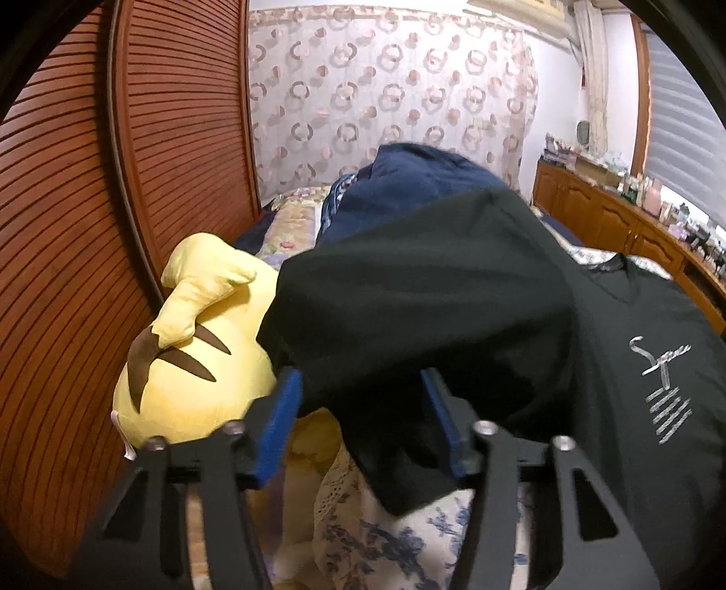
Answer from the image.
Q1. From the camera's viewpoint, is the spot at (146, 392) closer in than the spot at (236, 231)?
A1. Yes

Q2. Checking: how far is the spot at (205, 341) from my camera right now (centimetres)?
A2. 31.5 centimetres

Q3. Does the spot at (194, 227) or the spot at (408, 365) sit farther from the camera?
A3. The spot at (194, 227)

